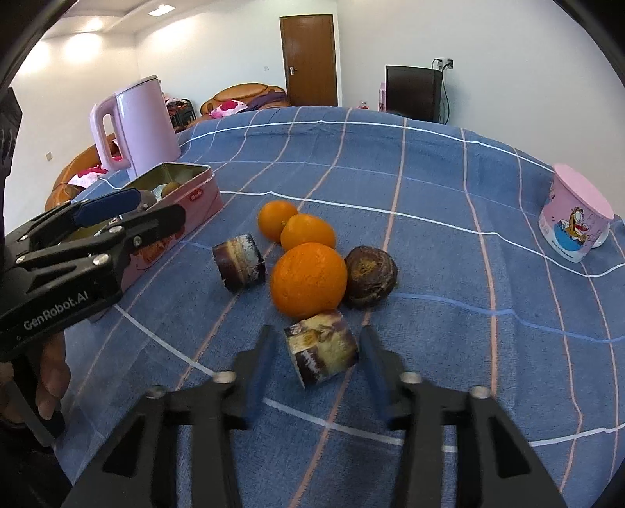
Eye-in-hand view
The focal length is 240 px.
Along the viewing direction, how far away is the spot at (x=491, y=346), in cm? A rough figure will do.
Approximately 11 centimeters.
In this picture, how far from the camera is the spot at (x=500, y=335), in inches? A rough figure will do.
Maybe 5 inches.
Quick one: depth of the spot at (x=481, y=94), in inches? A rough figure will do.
31 inches, roughly.
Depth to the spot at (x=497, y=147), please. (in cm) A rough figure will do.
24 centimeters or so.
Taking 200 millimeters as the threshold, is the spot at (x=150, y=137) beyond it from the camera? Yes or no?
yes
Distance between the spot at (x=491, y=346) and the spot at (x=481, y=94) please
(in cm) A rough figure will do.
Around 144 centimeters.
